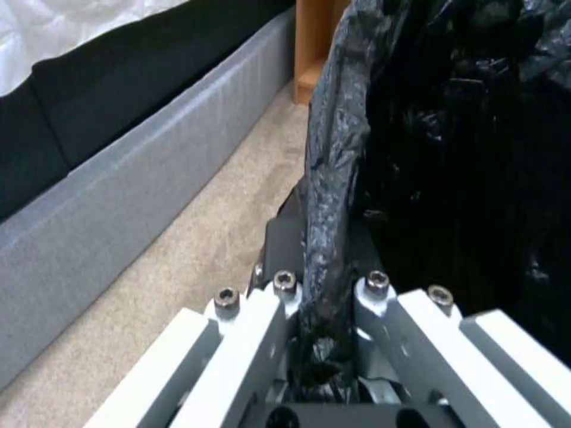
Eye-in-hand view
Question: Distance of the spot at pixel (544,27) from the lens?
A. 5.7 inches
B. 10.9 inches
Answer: A. 5.7 inches

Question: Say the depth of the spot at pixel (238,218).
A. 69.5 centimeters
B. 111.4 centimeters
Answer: A. 69.5 centimeters

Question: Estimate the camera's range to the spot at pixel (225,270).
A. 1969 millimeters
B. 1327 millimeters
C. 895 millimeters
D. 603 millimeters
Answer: D. 603 millimeters

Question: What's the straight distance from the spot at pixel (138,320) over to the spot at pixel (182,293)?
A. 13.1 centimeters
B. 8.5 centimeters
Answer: B. 8.5 centimeters

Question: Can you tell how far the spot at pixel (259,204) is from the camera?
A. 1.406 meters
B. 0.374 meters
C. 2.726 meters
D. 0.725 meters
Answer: D. 0.725 meters

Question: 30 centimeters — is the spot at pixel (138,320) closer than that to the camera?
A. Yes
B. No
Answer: B. No

